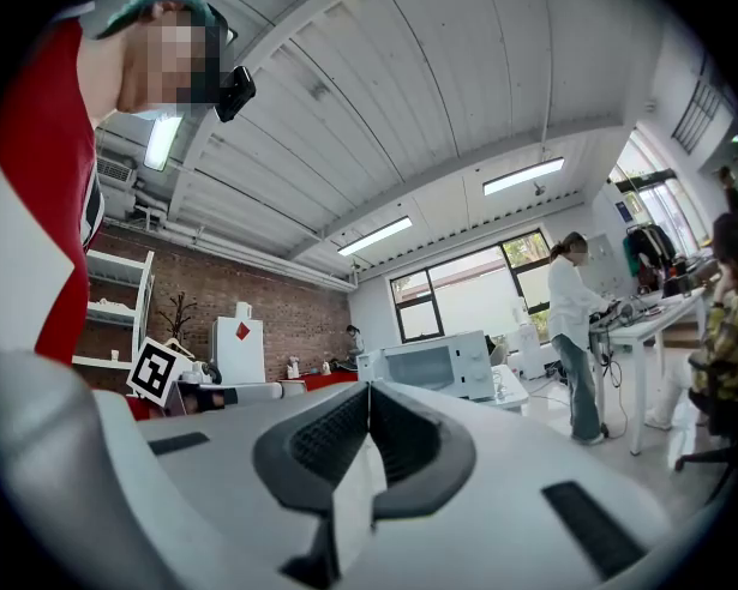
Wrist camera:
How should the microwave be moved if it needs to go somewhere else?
Unplug it and lift with both hands
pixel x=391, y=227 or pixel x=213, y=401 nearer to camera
pixel x=213, y=401
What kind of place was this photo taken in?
An indoor workshop or lab
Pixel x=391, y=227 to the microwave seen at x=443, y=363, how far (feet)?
6.4
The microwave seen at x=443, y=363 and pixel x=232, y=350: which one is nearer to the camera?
microwave seen at x=443, y=363
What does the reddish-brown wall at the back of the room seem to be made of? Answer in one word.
Brick
